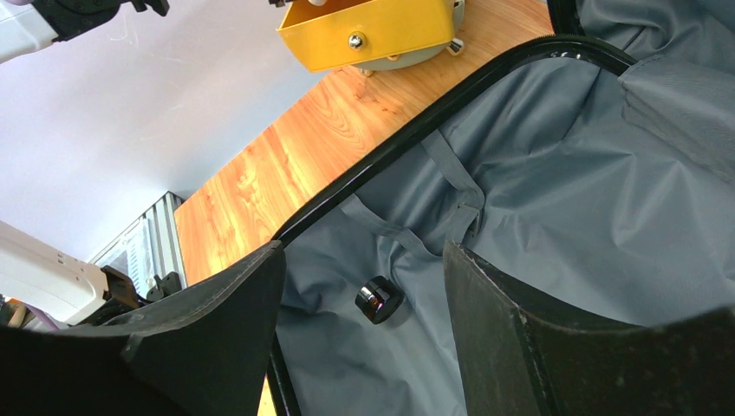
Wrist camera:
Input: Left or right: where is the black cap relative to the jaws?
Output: Right
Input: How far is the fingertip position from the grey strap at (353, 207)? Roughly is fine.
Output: Approximately 0.25 metres
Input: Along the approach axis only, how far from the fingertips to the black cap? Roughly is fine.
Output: Approximately 0.10 metres
